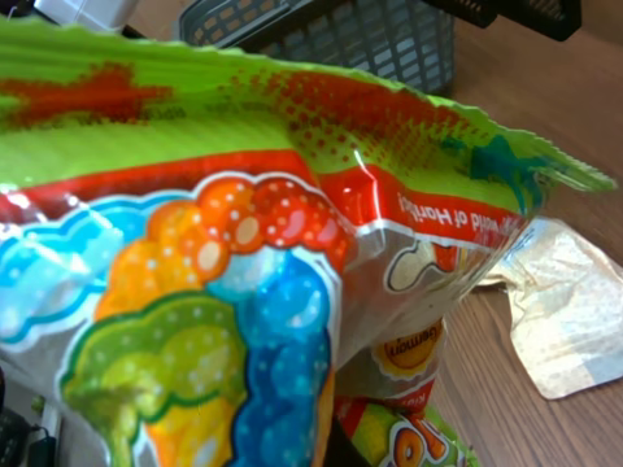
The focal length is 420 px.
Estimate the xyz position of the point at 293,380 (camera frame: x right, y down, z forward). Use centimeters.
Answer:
(-0.3, 2.2, 6.2)

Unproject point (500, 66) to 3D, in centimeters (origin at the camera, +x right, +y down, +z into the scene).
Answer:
(33.5, -29.8, 77.7)

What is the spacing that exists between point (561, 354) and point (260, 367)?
41.6 centimetres

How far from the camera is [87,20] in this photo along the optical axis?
0.908ft

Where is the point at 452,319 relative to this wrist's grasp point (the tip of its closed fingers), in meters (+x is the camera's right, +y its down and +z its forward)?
(0.166, 0.063, 0.396)

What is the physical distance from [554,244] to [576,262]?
0.095ft

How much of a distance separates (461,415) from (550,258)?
7.24 inches

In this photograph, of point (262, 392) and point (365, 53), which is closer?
point (262, 392)

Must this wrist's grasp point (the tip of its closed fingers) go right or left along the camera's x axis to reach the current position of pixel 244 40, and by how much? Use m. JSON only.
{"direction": "left", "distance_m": 0.081}

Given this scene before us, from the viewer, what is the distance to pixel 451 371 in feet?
1.486

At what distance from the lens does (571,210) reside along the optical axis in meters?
0.532

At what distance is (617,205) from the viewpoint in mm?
517

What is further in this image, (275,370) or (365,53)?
(365,53)

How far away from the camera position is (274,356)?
0.205 feet

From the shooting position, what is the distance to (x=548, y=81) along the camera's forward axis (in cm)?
70.6

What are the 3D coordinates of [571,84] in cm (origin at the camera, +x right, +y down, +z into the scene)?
(40.1, -23.0, 68.1)

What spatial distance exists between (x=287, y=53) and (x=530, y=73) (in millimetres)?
430

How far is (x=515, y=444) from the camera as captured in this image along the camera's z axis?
15.45 inches

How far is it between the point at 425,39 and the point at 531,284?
0.375 m

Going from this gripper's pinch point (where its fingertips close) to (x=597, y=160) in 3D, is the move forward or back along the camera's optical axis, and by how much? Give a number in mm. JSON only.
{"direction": "forward", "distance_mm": 475}

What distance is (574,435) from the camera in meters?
0.384

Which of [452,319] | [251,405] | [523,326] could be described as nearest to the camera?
[251,405]

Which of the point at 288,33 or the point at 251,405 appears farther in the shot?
the point at 288,33

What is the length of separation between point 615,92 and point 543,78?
0.109 meters

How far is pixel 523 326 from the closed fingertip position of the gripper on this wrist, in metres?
0.400

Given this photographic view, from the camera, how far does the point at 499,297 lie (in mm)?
489

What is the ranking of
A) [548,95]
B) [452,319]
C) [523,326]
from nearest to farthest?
[523,326] < [452,319] < [548,95]
